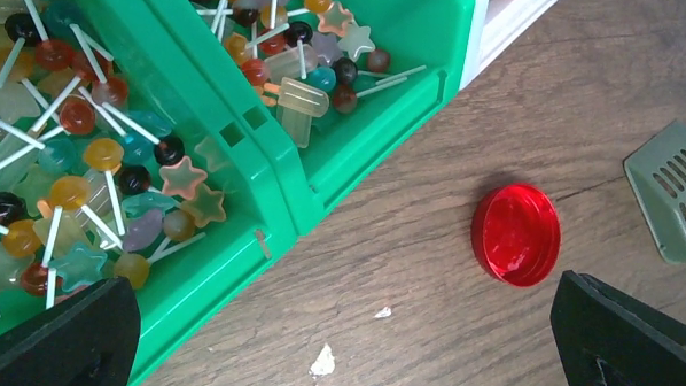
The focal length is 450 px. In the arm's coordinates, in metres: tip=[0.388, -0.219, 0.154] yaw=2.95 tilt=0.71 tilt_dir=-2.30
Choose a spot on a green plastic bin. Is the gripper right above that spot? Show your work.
Green plastic bin: at (196, 280)
Going straight down, the gripper lands at: (249, 258)
Offset right in the picture ≈ -0.021 m
Offset up in the picture ≈ -0.007 m
Picture right, in the arm's axes = (cos(yaw), sin(yaw)) = (cos(2.95), sin(2.95)) = (-0.982, 0.190)
Picture up, in the arm's axes = (-sin(yaw), cos(yaw)) = (-0.190, -0.982)
Move = offset right * picture right + offset up * picture up = -0.021 * (-0.982, 0.190) + (-0.007) * (-0.190, -0.982) = (0.022, 0.003) m
Goal = tip + move = (0.388, -0.219) + (0.022, 0.003) = (0.410, -0.216) m
Distance to move = sqrt(0.022^2 + 0.003^2) = 0.022 m
Lined up (within 0.02 m)? 0.022 >= 0.02, so no
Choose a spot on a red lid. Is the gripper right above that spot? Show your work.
Red lid: at (515, 229)
Going straight down, the gripper lands at: (249, 258)
Offset right in the picture ≈ 0.183 m
Offset up in the picture ≈ 0.005 m
Picture right, in the arm's axes = (cos(yaw), sin(yaw)) = (cos(2.95), sin(2.95)) = (-0.982, 0.190)
Picture up, in the arm's axes = (-sin(yaw), cos(yaw)) = (-0.190, -0.982)
Move = offset right * picture right + offset up * picture up = 0.183 * (-0.982, 0.190) + 0.005 * (-0.190, -0.982) = (-0.181, 0.030) m
Goal = tip + move = (0.388, -0.219) + (-0.181, 0.030) = (0.207, -0.189) m
Distance to move = sqrt((-0.181)^2 + 0.030^2) = 0.183 m
Lined up (within 0.02 m)? 0.183 >= 0.02, so no
